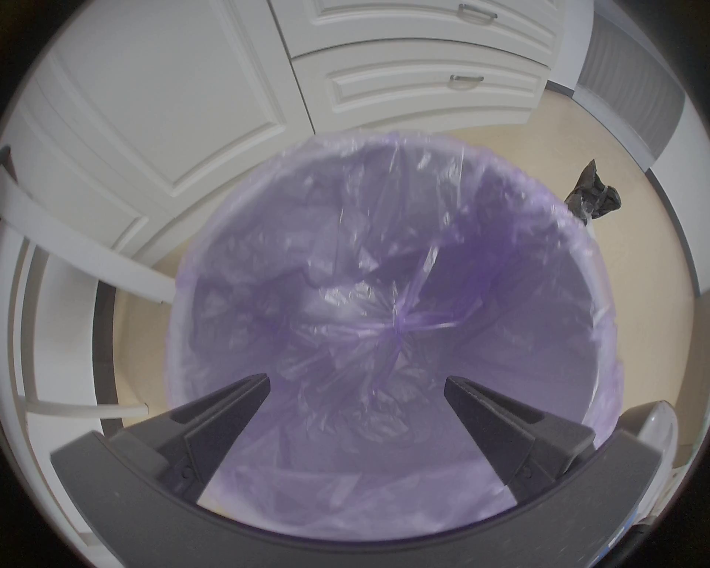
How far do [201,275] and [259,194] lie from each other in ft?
0.18

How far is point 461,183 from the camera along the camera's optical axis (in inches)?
3.79

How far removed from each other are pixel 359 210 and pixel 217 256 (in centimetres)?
9.5

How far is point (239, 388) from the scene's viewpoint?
70mm

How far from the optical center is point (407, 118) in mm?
374

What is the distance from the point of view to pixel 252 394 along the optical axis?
74mm

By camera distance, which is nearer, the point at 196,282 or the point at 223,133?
the point at 196,282

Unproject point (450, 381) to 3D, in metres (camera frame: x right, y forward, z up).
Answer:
(0.049, 0.085, -0.049)

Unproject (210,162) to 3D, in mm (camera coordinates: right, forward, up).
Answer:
(-303, 299, 258)

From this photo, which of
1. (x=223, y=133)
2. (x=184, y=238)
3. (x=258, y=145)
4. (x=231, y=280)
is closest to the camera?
(x=231, y=280)

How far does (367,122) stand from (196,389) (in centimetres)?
52.4

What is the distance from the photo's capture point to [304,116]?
0.30m

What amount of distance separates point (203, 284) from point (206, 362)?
0.147ft

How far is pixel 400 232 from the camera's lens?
137 millimetres

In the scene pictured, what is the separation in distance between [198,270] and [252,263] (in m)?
0.04

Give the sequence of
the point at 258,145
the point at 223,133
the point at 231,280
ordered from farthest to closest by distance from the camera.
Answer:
the point at 258,145 → the point at 223,133 → the point at 231,280

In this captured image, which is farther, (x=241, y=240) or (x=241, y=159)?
(x=241, y=159)

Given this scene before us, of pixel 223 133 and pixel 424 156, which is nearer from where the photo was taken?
pixel 424 156

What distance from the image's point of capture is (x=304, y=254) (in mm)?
141

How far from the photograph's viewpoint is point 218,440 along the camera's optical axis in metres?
0.05

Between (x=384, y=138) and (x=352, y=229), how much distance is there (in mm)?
67

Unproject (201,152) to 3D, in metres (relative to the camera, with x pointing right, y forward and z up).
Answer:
(-0.307, 0.272, 0.265)

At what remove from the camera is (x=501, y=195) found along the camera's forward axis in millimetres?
85
